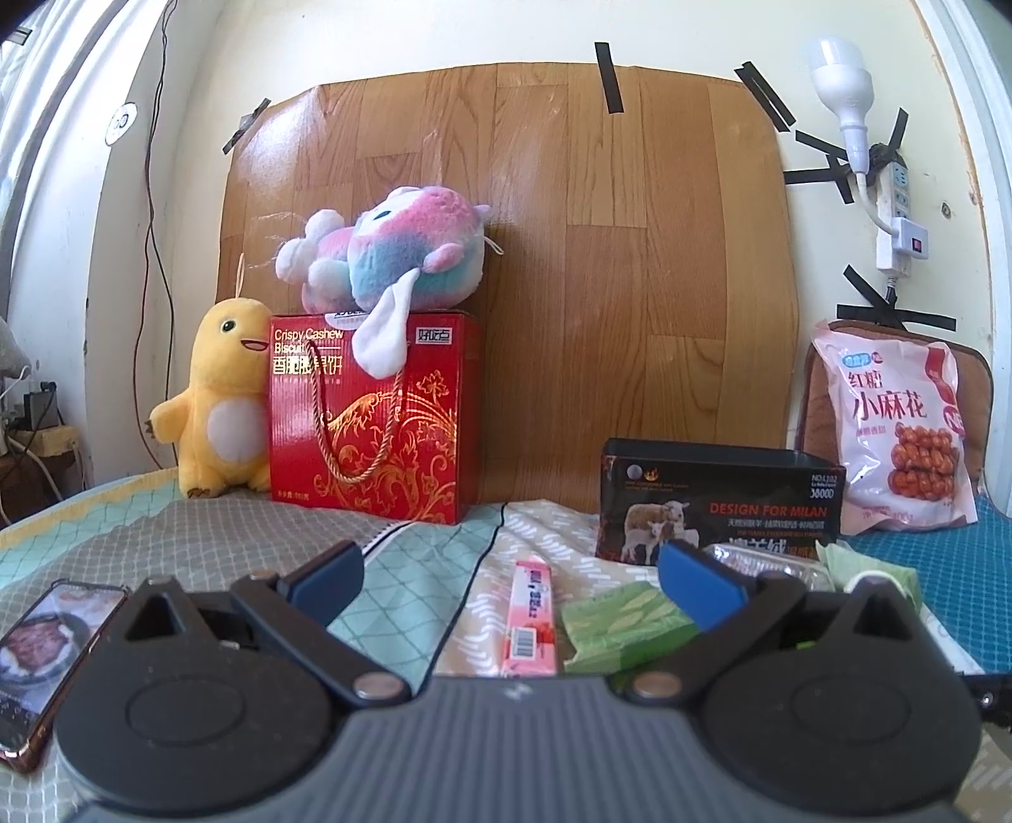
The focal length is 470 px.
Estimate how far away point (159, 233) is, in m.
0.520
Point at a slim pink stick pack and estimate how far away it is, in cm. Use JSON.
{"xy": [530, 615], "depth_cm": 22.4}
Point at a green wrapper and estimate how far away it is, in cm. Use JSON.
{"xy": [623, 624], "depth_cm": 19.9}
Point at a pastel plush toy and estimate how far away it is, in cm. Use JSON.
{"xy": [393, 247], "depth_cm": 35.9}
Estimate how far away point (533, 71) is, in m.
0.447
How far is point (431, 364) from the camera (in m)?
0.407
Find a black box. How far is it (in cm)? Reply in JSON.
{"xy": [721, 507], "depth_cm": 32.1}
